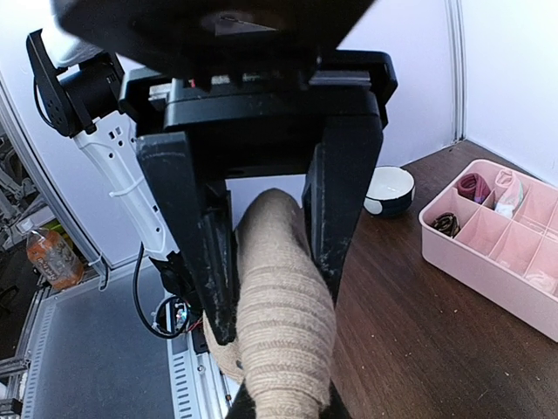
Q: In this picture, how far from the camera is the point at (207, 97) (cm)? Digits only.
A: 8.4
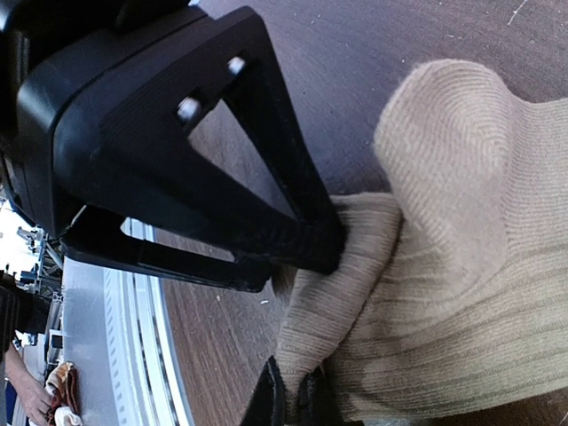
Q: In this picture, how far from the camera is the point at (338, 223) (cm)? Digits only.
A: 9.2
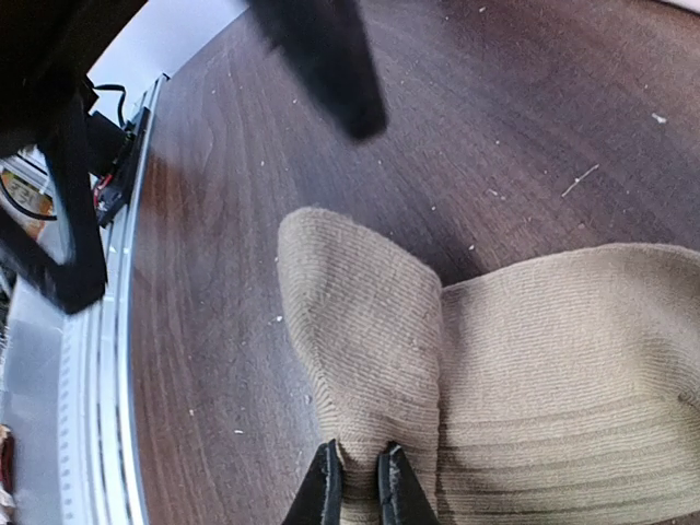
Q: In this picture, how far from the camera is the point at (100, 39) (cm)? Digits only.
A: 8.2
